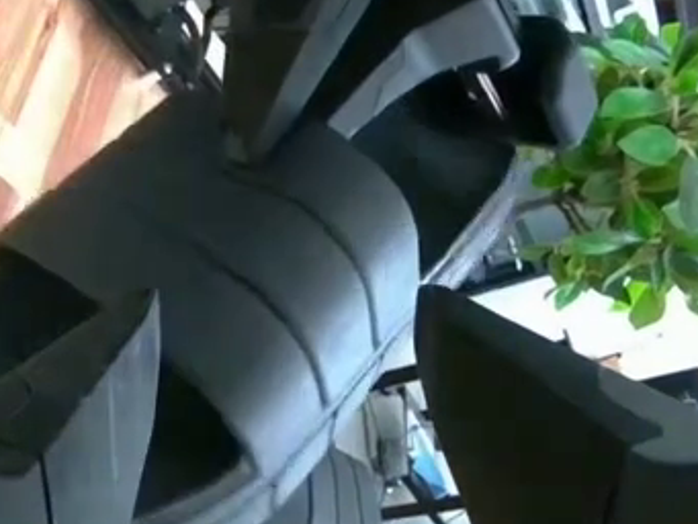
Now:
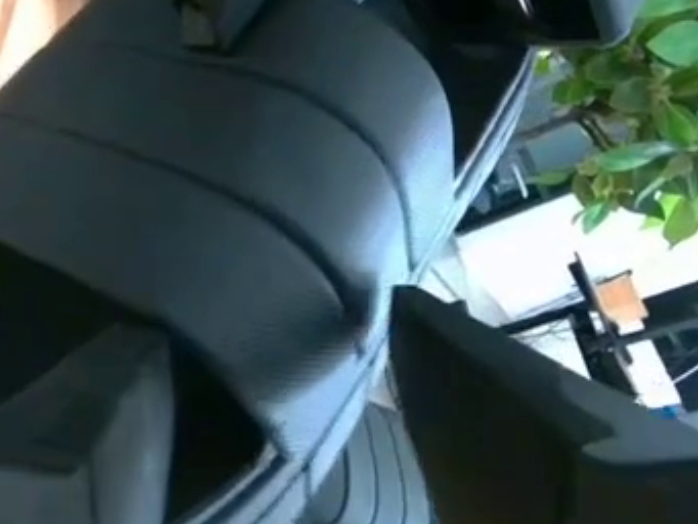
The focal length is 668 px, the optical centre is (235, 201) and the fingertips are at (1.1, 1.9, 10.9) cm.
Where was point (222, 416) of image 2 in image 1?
[208, 430]
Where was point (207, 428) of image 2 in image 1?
[194, 437]
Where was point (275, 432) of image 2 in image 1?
[249, 449]
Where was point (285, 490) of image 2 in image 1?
[253, 497]
